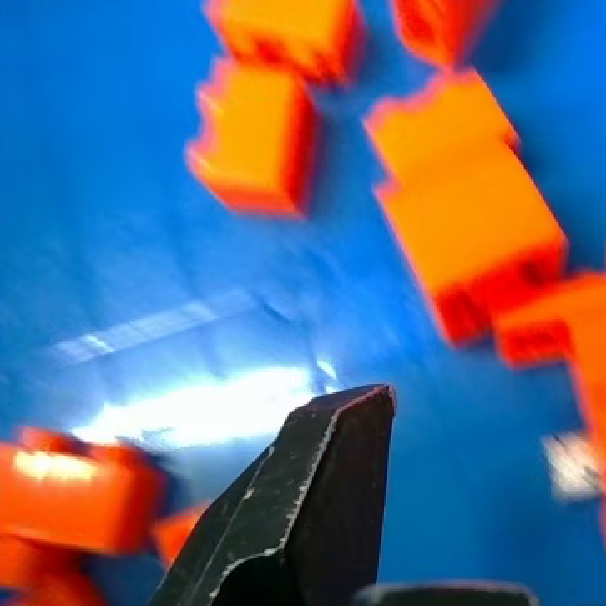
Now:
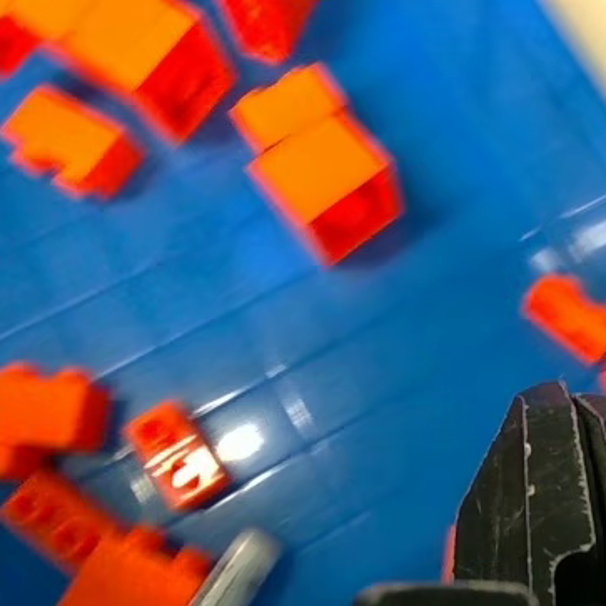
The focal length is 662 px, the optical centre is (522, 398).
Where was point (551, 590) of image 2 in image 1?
on the gripper
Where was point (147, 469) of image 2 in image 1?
hidden
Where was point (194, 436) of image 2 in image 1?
hidden
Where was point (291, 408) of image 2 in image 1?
hidden
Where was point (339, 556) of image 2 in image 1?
out of view
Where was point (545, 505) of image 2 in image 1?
on the gripper
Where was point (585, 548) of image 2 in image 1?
on the gripper
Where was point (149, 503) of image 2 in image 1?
out of view
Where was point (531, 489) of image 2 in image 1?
on the gripper
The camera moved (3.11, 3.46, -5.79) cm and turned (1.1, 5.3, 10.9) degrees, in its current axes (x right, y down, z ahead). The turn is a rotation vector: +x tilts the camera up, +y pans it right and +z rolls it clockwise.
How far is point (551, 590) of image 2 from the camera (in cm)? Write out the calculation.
In image 1: it moves with the camera, so can't triangulate
Depth ≈ 6.1 cm
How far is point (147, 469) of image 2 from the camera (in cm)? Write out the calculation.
In image 1: hidden, so can't triangulate
Depth ≈ 18.5 cm
